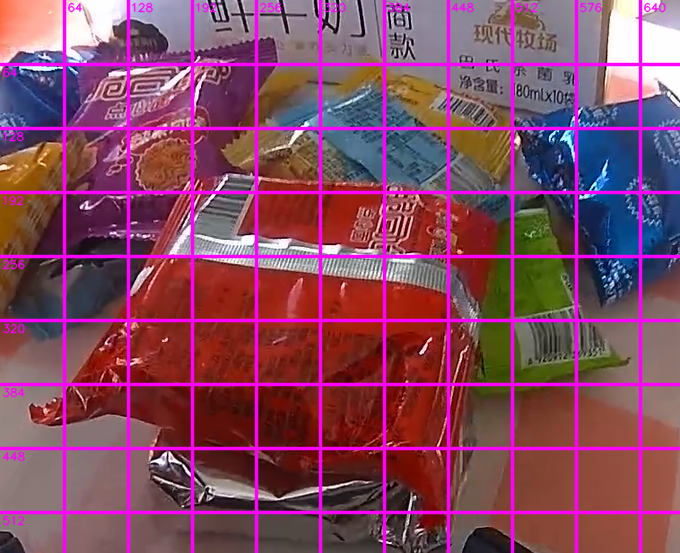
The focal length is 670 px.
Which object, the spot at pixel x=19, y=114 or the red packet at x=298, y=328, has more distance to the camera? spot at pixel x=19, y=114
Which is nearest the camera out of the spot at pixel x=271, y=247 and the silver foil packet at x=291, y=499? silver foil packet at x=291, y=499
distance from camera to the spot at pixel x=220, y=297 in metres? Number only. 0.158
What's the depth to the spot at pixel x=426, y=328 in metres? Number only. 0.151
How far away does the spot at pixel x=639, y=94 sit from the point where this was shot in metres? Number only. 0.340
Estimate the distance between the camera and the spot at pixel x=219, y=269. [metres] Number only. 0.164
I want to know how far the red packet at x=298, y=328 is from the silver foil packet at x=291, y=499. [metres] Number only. 0.039
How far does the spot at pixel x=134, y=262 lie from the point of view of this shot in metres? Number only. 0.236
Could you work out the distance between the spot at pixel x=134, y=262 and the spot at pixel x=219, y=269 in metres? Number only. 0.085
